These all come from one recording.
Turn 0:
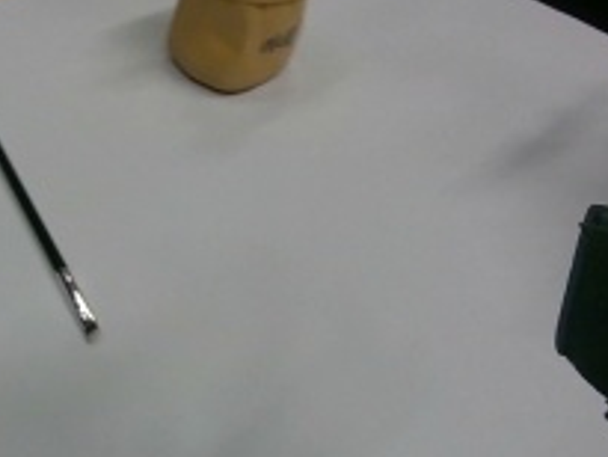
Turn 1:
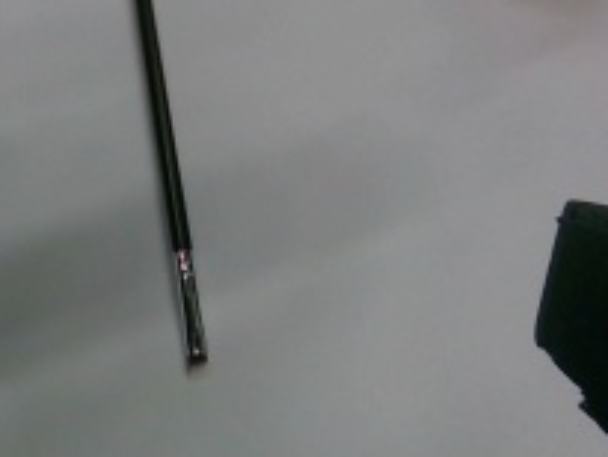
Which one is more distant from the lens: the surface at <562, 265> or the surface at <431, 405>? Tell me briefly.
Looks like the surface at <431, 405>.

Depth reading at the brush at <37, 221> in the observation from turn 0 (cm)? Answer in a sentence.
I'd estimate 27.6 cm.

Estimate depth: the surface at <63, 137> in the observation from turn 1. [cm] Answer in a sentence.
That's 18.6 cm.

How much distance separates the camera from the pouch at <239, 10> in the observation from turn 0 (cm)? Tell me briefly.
About 34.8 cm.

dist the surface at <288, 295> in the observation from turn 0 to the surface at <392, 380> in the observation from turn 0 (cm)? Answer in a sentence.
The distance is about 5.6 cm.

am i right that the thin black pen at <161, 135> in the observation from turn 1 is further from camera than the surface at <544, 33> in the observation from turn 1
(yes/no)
no

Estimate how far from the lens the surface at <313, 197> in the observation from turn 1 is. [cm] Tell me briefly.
21.2 cm.

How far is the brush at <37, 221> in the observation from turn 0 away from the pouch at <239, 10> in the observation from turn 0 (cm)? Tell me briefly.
approx 16.1 cm

